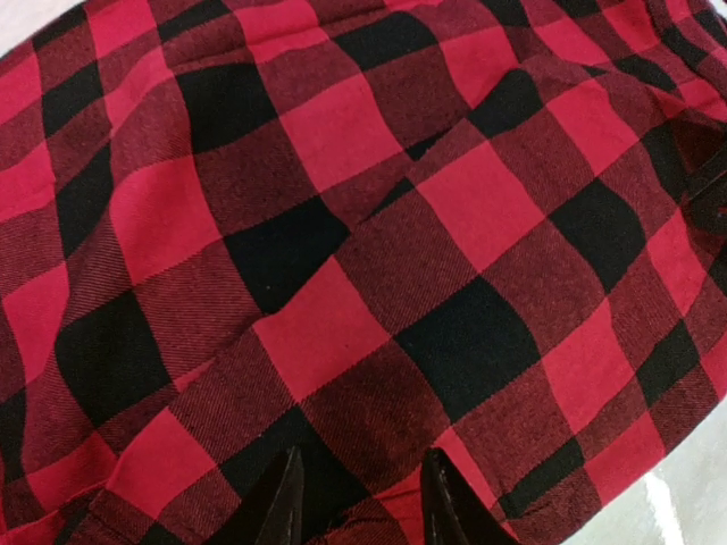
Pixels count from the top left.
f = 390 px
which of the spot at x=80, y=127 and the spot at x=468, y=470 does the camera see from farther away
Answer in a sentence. That's the spot at x=80, y=127.
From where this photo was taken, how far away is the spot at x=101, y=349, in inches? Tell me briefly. Looks like 4.6 inches.
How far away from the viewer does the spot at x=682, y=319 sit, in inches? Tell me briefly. Maybe 5.1 inches.
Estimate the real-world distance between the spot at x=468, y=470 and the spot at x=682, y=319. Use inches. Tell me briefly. Close to 4.6 inches.
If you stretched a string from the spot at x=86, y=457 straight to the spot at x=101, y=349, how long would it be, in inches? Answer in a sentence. It's about 1.7 inches.
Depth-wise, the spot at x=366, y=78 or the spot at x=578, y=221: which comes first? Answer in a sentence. Pretty sure it's the spot at x=578, y=221.
